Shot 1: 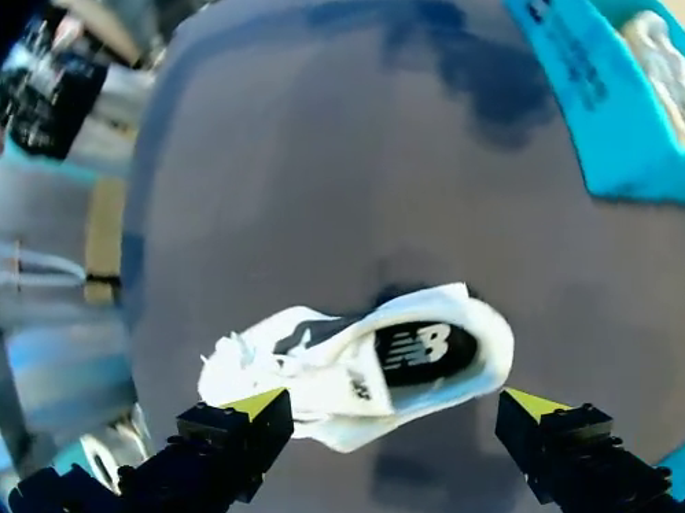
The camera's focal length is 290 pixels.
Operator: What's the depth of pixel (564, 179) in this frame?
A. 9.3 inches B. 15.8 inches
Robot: A
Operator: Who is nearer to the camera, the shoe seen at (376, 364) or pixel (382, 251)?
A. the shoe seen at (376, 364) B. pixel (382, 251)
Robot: A
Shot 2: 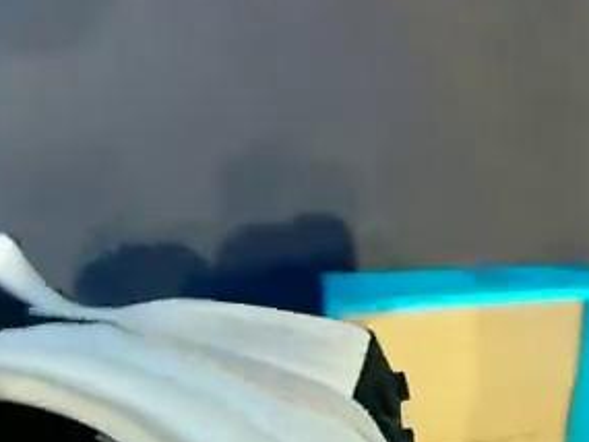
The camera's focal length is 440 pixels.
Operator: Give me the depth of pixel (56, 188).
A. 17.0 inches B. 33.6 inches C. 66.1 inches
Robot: A
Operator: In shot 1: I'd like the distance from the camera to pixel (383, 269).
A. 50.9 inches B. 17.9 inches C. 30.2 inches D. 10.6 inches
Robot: D
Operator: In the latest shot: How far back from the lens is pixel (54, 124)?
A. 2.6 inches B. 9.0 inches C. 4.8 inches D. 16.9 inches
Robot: D
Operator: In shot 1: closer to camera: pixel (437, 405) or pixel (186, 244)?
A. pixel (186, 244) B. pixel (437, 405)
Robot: B
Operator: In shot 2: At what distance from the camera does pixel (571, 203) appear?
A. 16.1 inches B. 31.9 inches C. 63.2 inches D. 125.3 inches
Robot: A
